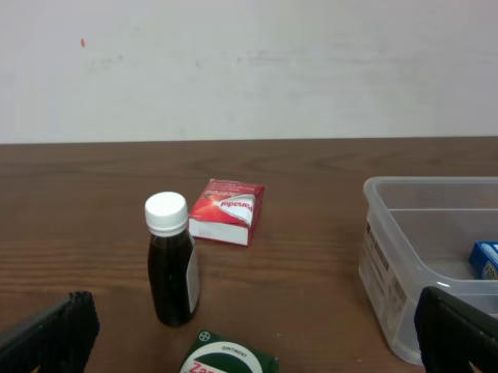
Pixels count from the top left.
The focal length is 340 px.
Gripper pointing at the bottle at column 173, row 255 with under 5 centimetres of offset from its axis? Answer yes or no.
no
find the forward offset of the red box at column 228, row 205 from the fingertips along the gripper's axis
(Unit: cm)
25.7 centimetres
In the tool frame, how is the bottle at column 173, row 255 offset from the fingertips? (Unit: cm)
5.5 centimetres left, 8.2 centimetres down and 13.1 centimetres forward
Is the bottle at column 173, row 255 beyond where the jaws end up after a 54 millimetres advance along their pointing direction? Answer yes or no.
yes
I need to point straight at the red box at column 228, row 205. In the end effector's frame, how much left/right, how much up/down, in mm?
23 millimetres left and 111 millimetres down
